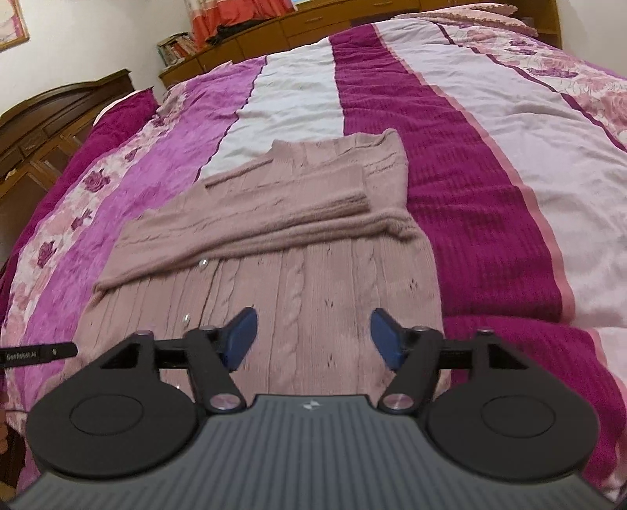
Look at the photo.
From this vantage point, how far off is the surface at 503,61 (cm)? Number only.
46.6
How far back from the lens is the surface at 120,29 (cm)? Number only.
156.4
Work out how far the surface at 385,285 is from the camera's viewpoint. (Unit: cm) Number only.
21.5
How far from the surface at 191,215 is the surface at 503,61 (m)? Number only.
0.728
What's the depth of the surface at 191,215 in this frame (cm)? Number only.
39.1
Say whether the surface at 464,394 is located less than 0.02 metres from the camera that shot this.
nope
